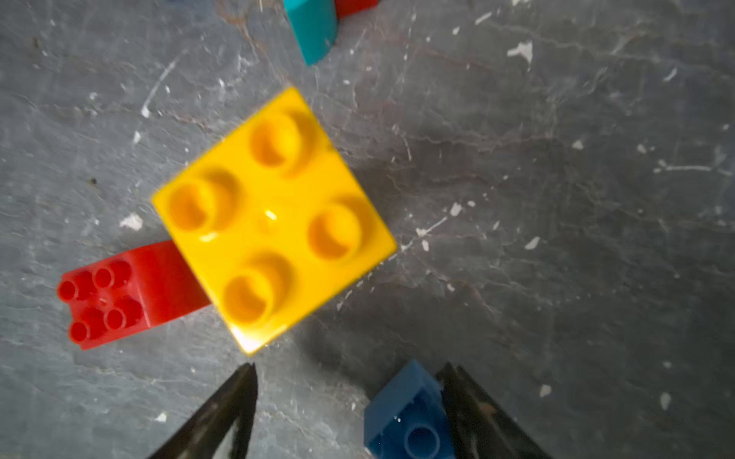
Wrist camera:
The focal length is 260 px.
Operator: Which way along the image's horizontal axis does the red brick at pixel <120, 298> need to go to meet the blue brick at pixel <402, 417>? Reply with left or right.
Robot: right
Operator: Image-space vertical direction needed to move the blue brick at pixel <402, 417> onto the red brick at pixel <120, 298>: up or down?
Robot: up
